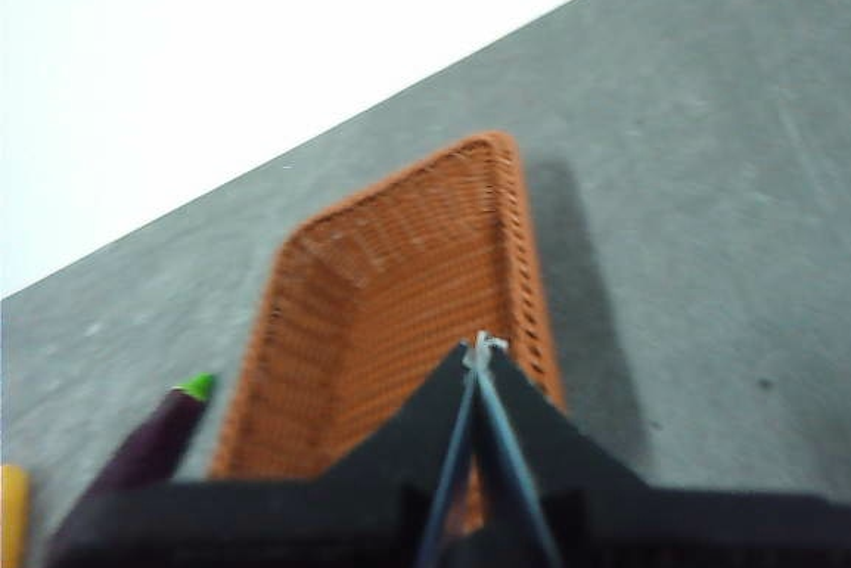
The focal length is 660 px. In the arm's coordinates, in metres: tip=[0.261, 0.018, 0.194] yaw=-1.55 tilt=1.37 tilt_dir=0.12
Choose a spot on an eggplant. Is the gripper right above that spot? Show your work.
Eggplant: at (149, 444)
Going straight down, the gripper lands: below the picture
Gap right in the picture ≈ -0.312 m
Gap up in the picture ≈ 0.187 m
Picture right, in the arm's axes = (cos(yaw), sin(yaw)) = (cos(-1.55), sin(-1.55)) = (0.021, -1.000)
Picture up, in the arm's axes = (-sin(yaw), cos(yaw)) = (1.000, 0.021)
Move = gap right * picture right + gap up * picture up = -0.312 * (0.021, -1.000) + 0.187 * (1.000, 0.021) = (0.180, 0.316) m
Target = tip + move = (0.261, 0.018) + (0.180, 0.316) = (0.441, 0.334) m
Distance to move = sqrt(0.180^2 + 0.316^2) = 0.364 m
Lined up (within 0.02 m)? 0.364 >= 0.02, so no
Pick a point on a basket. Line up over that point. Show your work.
Basket: at (398, 306)
Going straight down, the gripper lands: below the picture
Gap right in the picture ≈ -0.139 m
Gap up in the picture ≈ 0.247 m
Picture right, in the arm's axes = (cos(yaw), sin(yaw)) = (cos(-1.55), sin(-1.55)) = (0.021, -1.000)
Picture up, in the arm's axes = (-sin(yaw), cos(yaw)) = (1.000, 0.021)
Move = gap right * picture right + gap up * picture up = -0.139 * (0.021, -1.000) + 0.247 * (1.000, 0.021) = (0.244, 0.144) m
Target = tip + move = (0.261, 0.018) + (0.244, 0.144) = (0.505, 0.162) m
Distance to move = sqrt(0.244^2 + 0.144^2) = 0.283 m
Lined up before moving (within 0.02 m)? 0.283 >= 0.02, so no
